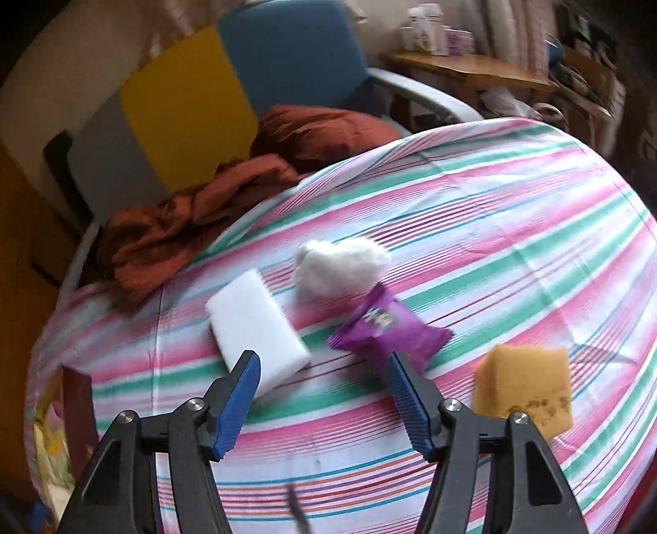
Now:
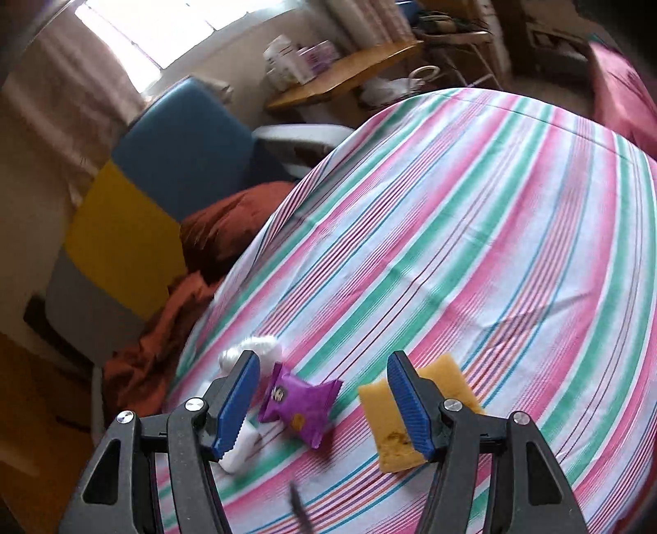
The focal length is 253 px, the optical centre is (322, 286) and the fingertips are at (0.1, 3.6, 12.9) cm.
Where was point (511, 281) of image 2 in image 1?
[597, 318]
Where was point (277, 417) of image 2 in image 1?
[363, 346]
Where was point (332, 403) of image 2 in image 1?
[435, 353]
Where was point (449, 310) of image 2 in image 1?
[555, 313]
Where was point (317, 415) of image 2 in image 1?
[416, 359]
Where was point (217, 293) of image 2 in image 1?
[301, 183]
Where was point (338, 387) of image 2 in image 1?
[448, 338]
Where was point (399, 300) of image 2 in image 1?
[518, 281]
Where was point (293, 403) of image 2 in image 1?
[402, 335]
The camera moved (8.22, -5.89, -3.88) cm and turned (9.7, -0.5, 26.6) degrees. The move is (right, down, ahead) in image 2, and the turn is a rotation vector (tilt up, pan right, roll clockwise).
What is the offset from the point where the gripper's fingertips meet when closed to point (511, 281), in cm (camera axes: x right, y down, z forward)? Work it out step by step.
Match in image 1: (597, 318)
Lens distortion: too large to triangulate
Estimated depth ≈ 15.3 cm
Right of the camera ≈ 14.3 cm
Down from the camera ≈ -0.4 cm
Offset = (right, down, depth) − fingertips = (14.3, -0.4, 15.3) − (0.1, 3.6, 12.9) = (14.2, -4.0, 2.4) cm
Between the fingers? no
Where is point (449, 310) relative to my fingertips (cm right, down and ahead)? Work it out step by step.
Match in image 1: (555, 313)
Lens distortion: too large to triangulate
Estimated depth ≈ 17.2 cm
Right of the camera ≈ 9.5 cm
Down from the camera ≈ 1.8 cm
Offset = (right, down, depth) − fingertips = (9.5, 1.8, 17.2) − (0.1, 3.6, 12.9) = (9.4, -1.8, 4.3) cm
Between the fingers? no
